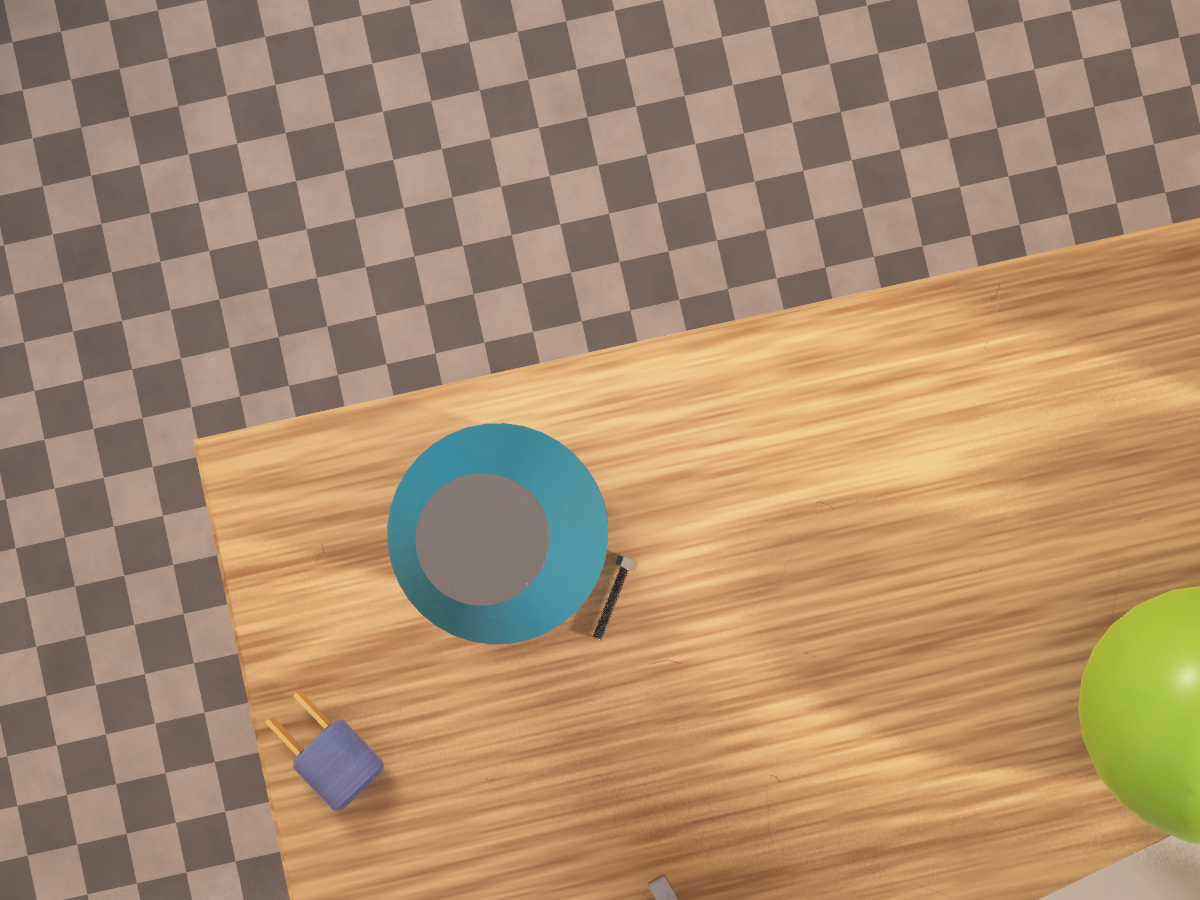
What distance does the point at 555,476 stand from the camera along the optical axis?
34.8 centimetres

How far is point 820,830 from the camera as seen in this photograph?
1.537 feet

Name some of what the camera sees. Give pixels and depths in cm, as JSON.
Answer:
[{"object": "bolt", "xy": [614, 594], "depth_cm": 46.6}, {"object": "plug", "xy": [332, 758], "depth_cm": 45.2}]

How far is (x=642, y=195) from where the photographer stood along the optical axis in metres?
1.360

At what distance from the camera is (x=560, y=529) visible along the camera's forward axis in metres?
0.339

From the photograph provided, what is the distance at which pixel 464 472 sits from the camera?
33.9 centimetres

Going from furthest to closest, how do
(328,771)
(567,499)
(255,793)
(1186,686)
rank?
(255,793) → (328,771) → (1186,686) → (567,499)

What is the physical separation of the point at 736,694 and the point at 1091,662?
0.376 feet

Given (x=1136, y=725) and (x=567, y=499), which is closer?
(x=567, y=499)

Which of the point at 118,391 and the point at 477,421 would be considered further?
the point at 118,391

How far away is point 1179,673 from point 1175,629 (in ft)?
0.049

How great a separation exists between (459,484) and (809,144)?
1116 mm

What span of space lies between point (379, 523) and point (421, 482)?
12.7 centimetres

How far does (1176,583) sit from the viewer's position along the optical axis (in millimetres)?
471

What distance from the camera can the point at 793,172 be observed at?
136.0 centimetres

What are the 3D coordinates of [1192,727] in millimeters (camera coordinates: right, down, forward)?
(171, 80, 400)

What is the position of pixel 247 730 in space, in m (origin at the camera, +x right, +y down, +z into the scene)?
(-0.342, 0.272, 1.343)

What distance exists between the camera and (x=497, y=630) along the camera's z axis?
0.353 metres
